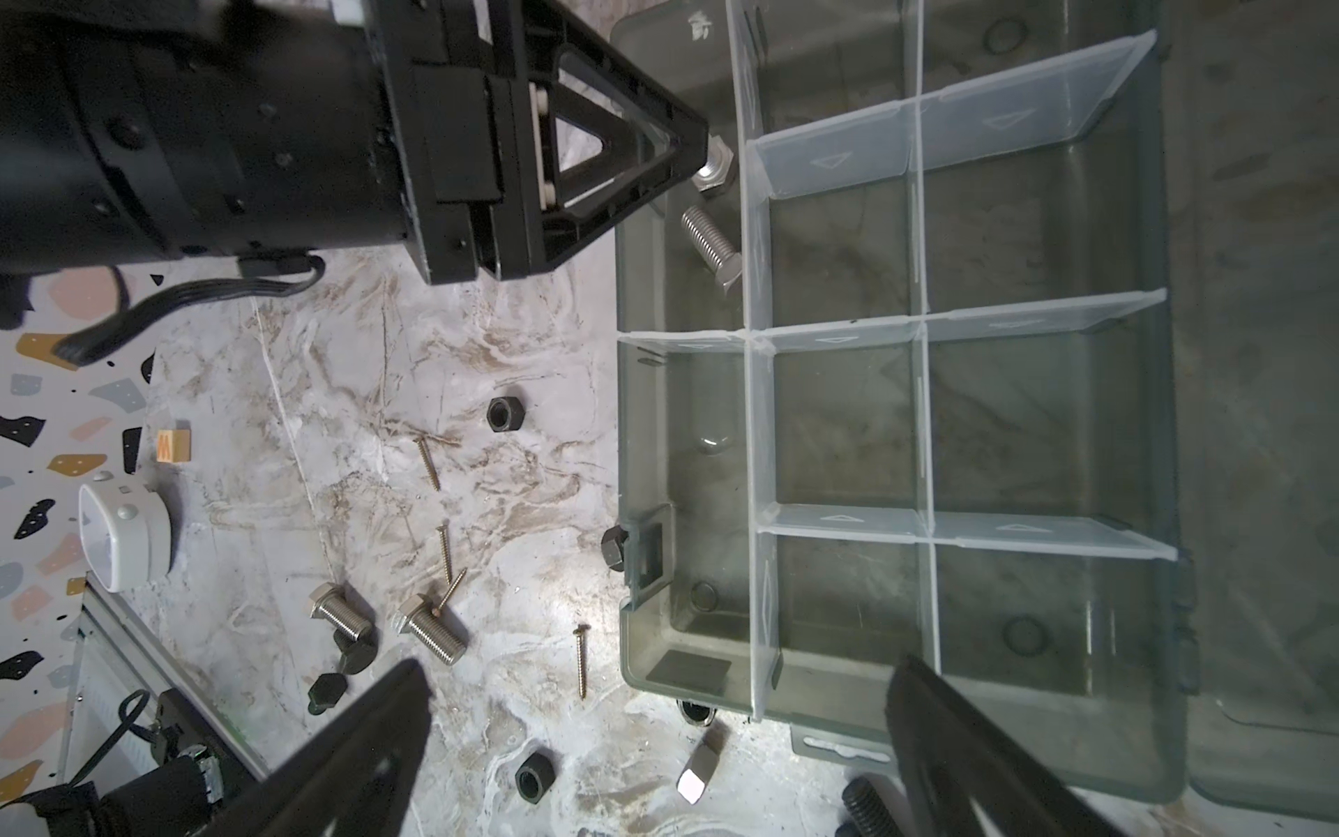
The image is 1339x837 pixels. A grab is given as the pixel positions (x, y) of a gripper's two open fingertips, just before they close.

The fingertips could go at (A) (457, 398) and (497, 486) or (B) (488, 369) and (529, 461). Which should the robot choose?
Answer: B

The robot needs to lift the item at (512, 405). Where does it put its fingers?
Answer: [[508, 448], [509, 380]]

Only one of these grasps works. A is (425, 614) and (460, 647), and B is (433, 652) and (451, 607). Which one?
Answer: B

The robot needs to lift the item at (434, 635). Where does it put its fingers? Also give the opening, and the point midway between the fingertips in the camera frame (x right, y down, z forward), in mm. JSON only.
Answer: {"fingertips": [[430, 657], [451, 600]], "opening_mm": 45, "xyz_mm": [-152, 138, 325]}

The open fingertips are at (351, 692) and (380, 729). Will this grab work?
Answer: No

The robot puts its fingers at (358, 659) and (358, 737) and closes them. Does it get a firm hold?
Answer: No

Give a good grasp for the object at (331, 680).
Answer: [[334, 653], [336, 730]]

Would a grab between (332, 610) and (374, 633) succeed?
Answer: No

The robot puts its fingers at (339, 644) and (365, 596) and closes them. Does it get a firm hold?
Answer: Yes

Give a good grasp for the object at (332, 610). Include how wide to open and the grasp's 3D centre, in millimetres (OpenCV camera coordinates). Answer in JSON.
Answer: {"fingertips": [[328, 582], [377, 665]], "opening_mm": 76, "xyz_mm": [-237, 149, 361]}

